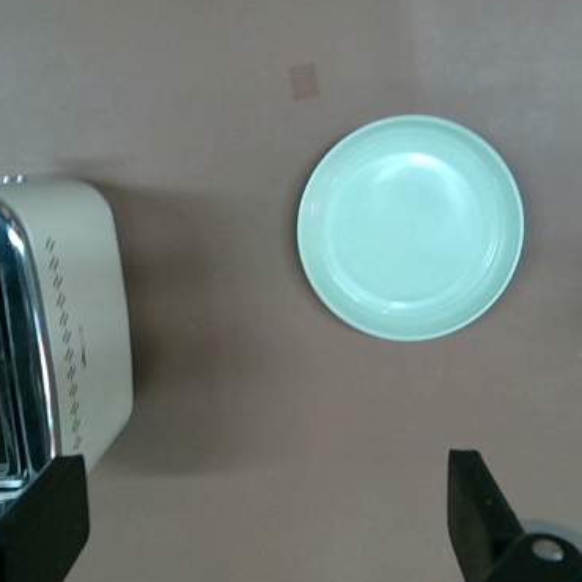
Query: If a plan requires the toaster to be right of the gripper in the camera view, is that requirement met?
Result: No.
Query: Which side of the image is free of the toaster, right or left?
Result: Right.
